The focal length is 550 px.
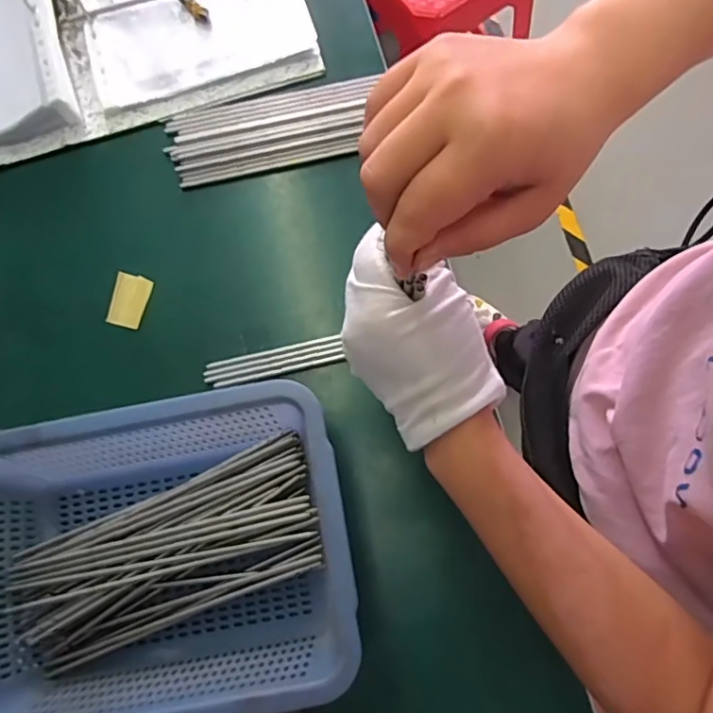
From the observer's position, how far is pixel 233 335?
21.70 inches

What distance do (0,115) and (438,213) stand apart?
0.562m

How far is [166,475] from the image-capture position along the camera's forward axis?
50.6cm

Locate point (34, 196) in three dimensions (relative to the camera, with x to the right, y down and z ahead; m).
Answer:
(-0.323, -0.157, 0.583)

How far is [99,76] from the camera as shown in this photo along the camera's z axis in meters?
0.602

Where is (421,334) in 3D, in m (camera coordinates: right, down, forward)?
(0.033, -0.009, 0.273)

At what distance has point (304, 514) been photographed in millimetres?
445

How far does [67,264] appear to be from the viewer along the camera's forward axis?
56.4cm

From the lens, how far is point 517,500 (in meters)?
0.269

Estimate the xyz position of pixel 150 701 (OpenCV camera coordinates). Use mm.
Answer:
(-147, 250, 388)

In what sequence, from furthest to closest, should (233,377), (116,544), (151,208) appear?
1. (151,208)
2. (233,377)
3. (116,544)

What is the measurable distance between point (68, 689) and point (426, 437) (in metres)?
0.376

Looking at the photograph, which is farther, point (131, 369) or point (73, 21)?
point (73, 21)

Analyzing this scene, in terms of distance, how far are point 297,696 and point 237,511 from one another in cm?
15.1

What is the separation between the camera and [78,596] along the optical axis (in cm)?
43.9

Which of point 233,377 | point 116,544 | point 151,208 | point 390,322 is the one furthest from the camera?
point 151,208

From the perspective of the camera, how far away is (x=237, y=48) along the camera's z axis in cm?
60.8

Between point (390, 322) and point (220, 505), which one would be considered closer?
point (390, 322)

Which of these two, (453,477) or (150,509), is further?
(150,509)

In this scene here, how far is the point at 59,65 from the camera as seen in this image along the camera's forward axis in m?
0.587

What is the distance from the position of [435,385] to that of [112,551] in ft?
1.088

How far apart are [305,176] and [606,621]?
476 millimetres

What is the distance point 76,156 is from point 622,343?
55.5 cm
